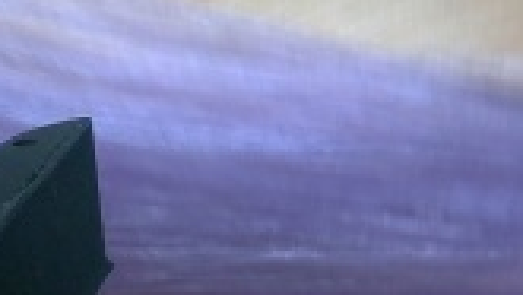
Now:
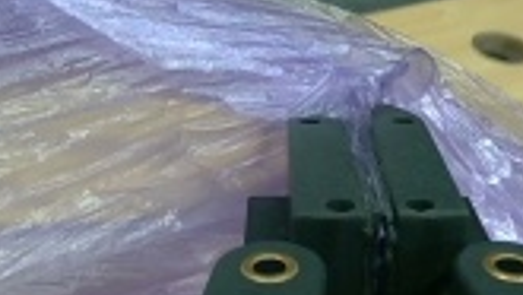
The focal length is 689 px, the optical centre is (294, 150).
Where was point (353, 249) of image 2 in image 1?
on the gripper
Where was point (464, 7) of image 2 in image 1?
out of view
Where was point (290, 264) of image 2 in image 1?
on the gripper
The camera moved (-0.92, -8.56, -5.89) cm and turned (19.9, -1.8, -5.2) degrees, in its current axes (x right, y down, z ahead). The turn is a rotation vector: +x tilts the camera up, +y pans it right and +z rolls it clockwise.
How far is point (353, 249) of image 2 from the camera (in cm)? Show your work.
Same point in image 1: it moves with the camera, so can't triangulate
Estimated depth ≈ 8.1 cm
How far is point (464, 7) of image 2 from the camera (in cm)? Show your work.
Same point in image 1: out of view, so can't triangulate
Estimated depth ≈ 57.6 cm
